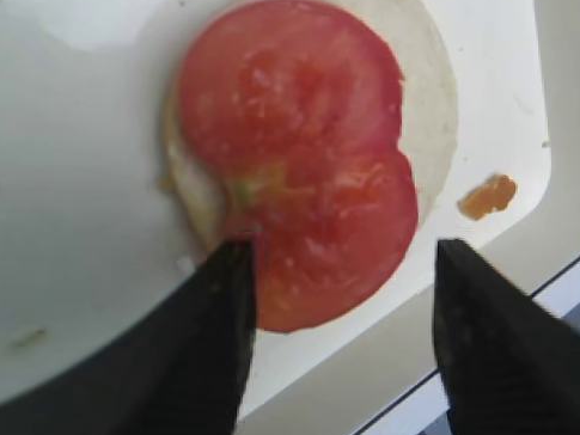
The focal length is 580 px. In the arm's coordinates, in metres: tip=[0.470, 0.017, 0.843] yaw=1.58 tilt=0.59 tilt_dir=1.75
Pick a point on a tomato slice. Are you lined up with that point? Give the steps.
Tomato slice: at (286, 73)
Spot straight below the gripper: (286, 237)
Offset right in the picture: about 0.001 m
Offset up in the picture: about 0.040 m
Picture right, in the arm's axes = (cos(yaw), sin(yaw)) = (cos(1.58), sin(1.58)) = (-0.009, 1.000)
Picture up, in the arm's axes = (-sin(yaw), cos(yaw)) = (-1.000, -0.009)
Move = offset right * picture right + offset up * picture up = 0.001 * (-0.009, 1.000) + 0.040 * (-1.000, -0.009) = (-0.040, 0.001) m
New position = tip + move = (0.470, 0.017) + (-0.040, 0.001) = (0.430, 0.018) m
Length of the move = sqrt((-0.040)^2 + 0.001^2) = 0.040 m
Lined up (within 0.02 m)? 0.040 >= 0.02, so no
